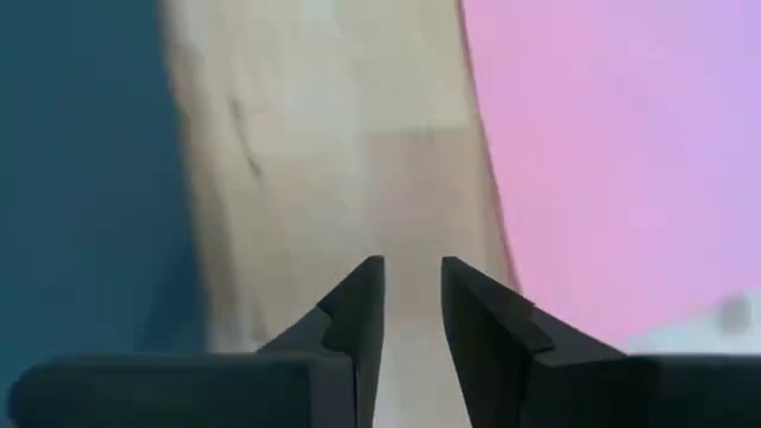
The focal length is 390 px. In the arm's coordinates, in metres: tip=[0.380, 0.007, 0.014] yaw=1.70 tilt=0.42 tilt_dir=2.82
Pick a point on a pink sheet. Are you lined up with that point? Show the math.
Pink sheet: at (618, 156)
Where the gripper would land: (396, 270)
Offset right in the picture ~ 0.093 m
Offset up in the picture ~ 0.043 m
Picture right, in the arm's axes = (cos(yaw), sin(yaw)) = (cos(1.70), sin(1.70)) = (-0.129, 0.992)
Picture up, in the arm's axes = (-sin(yaw), cos(yaw)) = (-0.992, -0.129)
Move = offset right * picture right + offset up * picture up = 0.093 * (-0.129, 0.992) + 0.043 * (-0.992, -0.129) = (-0.055, 0.087) m
New position = tip + move = (0.380, 0.007) + (-0.055, 0.087) = (0.325, 0.094) m
Distance to move = sqrt((-0.055)**2 + 0.087**2) = 0.103 m
Lined up (within 0.02 m)? 0.103 >= 0.02, so no
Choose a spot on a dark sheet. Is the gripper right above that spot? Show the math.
Dark sheet: at (71, 178)
Where the gripper would land: (396, 270)
Offset right in the picture ~ -0.095 m
Offset up in the picture ~ 0.029 m
Picture right, in the arm's axes = (cos(yaw), sin(yaw)) = (cos(1.70), sin(1.70)) = (-0.129, 0.992)
Picture up, in the arm's axes = (-sin(yaw), cos(yaw)) = (-0.992, -0.129)
Move = offset right * picture right + offset up * picture up = -0.095 * (-0.129, 0.992) + 0.029 * (-0.992, -0.129) = (-0.017, -0.098) m
New position = tip + move = (0.380, 0.007) + (-0.017, -0.098) = (0.363, -0.091) m
Distance to move = sqrt((-0.017)**2 + (-0.098)**2) = 0.099 m
Lined up (within 0.02 m)? 0.099 >= 0.02, so no
